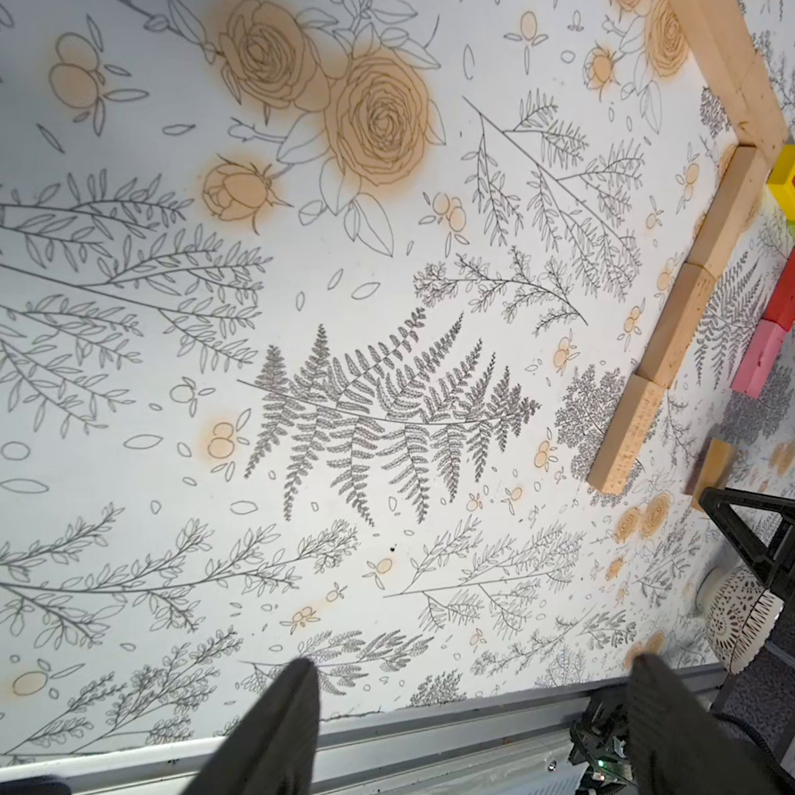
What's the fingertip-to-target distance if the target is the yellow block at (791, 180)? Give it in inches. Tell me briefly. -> It measures 15.5 in.
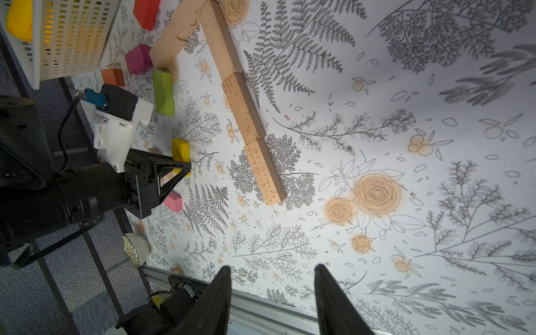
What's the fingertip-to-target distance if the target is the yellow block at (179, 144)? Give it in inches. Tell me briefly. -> It measures 10.9 in.
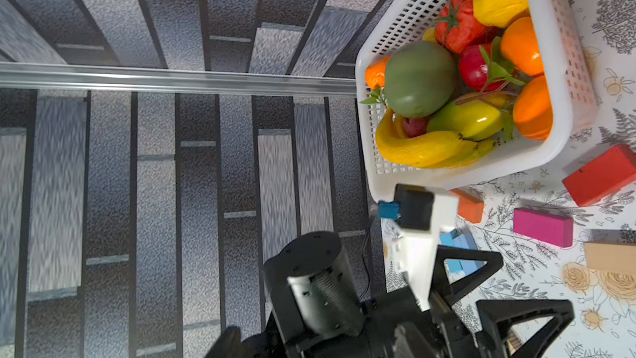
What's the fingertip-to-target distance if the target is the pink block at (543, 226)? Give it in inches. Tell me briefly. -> It measures 14.4 in.
